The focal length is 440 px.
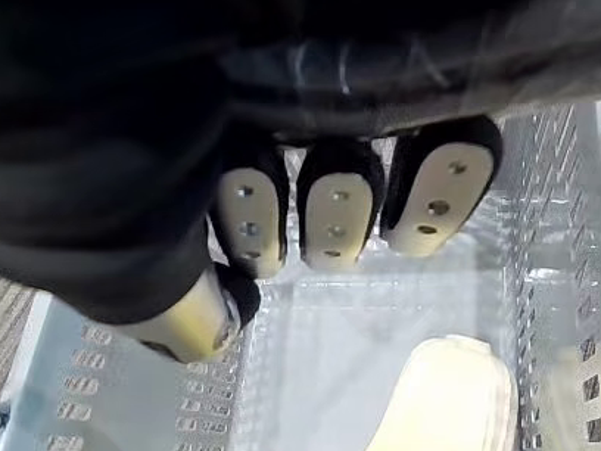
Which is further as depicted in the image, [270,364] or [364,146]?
[270,364]

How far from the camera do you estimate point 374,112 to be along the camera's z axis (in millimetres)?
67

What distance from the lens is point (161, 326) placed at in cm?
8.3

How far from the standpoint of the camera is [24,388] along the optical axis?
0.172 metres

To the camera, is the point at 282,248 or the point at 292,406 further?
the point at 292,406

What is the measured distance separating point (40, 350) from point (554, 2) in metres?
0.205

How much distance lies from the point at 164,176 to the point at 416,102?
36 millimetres

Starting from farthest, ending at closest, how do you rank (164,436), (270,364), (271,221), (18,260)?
(270,364), (164,436), (271,221), (18,260)

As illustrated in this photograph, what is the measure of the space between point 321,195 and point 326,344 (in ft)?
0.931

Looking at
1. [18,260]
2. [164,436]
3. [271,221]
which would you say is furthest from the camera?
[164,436]

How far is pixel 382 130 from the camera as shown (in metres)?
0.071

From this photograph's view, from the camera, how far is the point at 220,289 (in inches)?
3.81

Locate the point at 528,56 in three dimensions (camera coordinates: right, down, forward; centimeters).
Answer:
(2.7, -2.0, 6.0)

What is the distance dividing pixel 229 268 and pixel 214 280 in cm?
2.0

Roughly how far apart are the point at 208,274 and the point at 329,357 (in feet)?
0.916

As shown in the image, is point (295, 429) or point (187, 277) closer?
point (187, 277)

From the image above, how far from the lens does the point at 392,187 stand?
9.8 cm

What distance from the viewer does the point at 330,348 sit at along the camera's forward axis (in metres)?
0.349

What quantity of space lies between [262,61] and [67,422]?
201 mm

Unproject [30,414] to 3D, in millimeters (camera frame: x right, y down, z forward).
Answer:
(-116, 81, 173)

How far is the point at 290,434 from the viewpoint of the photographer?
0.324m

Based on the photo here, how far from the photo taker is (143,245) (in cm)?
6.3

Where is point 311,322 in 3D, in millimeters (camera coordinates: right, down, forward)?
(9, 80, 364)
